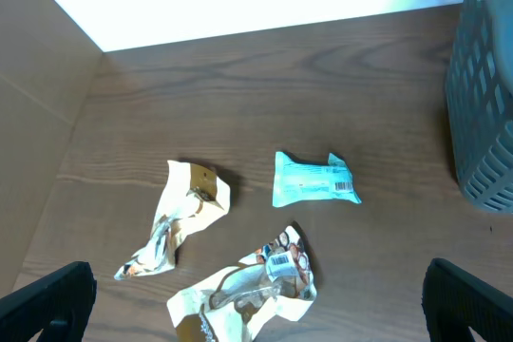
Prompt: Cutting the photo along a vertical line between the teal packet at 306,181 and the tan packet at 194,199, which half, left or right, would the teal packet at 306,181 end up in?
Response: right

Prompt: With the least rotation, the arm should get the barcode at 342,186 off the edge of the image. Should the camera yaw right or left?
Response: left

Prompt: If a person has spotted the barcode, is looking rightward in the picture the right advice for finding the tan packet at 194,199?
Response: no

